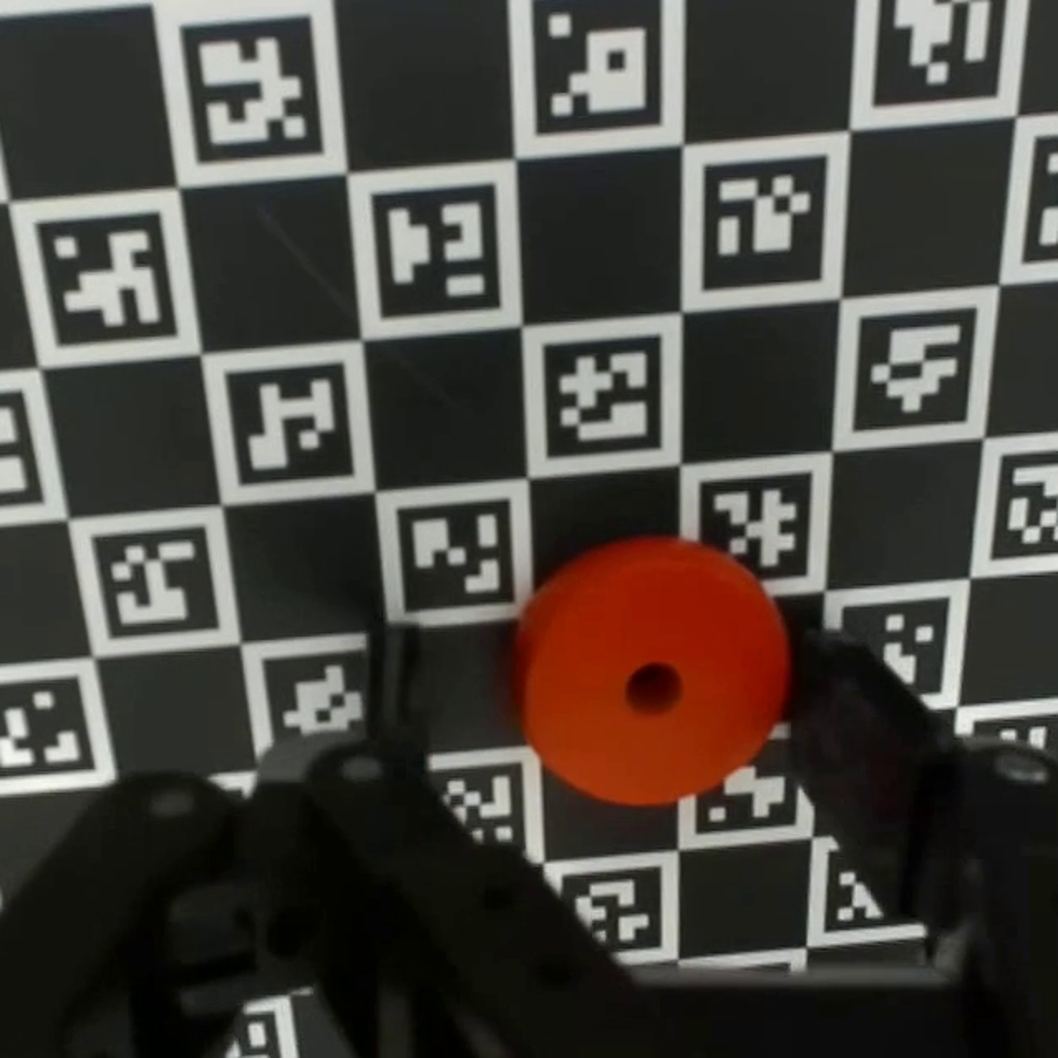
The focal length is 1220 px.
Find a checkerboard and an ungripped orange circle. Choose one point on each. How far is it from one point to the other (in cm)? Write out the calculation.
Checkerboard: at (146, 428), depth ≈ 15.4 cm
Ungripped orange circle: at (652, 634), depth ≈ 15.6 cm
Difference in the image plane ≈ 7.0 cm
Depth difference = 15.6 − 15.4 = 0.2 cm
Total distance = √(difference in the image plane² + depth difference²) = √(7.0² + 0.2²) = 7.0 cm
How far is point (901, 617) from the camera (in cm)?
16.8
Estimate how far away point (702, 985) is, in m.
0.096
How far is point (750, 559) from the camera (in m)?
0.164
